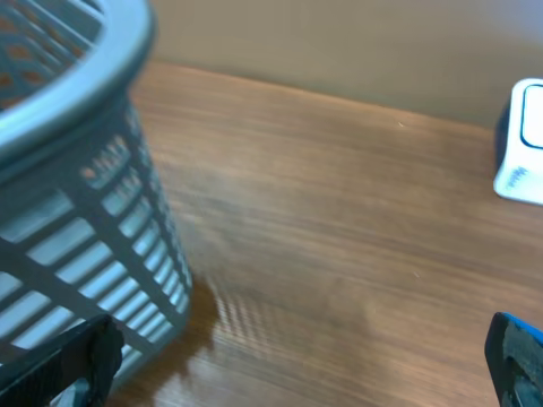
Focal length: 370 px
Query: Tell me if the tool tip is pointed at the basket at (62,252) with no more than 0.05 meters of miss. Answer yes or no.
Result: No.
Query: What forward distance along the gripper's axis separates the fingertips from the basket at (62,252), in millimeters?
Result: Around 71 millimeters forward.
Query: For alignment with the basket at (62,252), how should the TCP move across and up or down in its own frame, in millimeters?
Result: Move the gripper 112 millimeters left and 23 millimeters down.
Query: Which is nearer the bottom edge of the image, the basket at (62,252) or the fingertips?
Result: The fingertips are closer to the bottom edge than the basket at (62,252).
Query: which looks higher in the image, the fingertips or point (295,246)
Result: In the image, point (295,246) appears higher than the fingertips.
